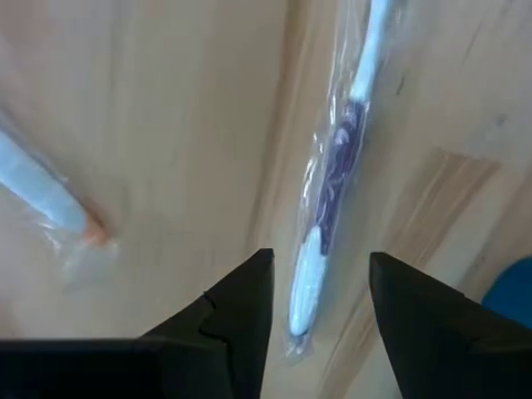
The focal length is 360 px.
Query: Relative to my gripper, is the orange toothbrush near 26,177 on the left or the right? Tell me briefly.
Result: Left, that's it.
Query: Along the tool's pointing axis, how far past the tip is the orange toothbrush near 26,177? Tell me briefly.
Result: About 3.4 centimetres.
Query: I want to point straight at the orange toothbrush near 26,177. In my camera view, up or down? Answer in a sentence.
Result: That's a move up.
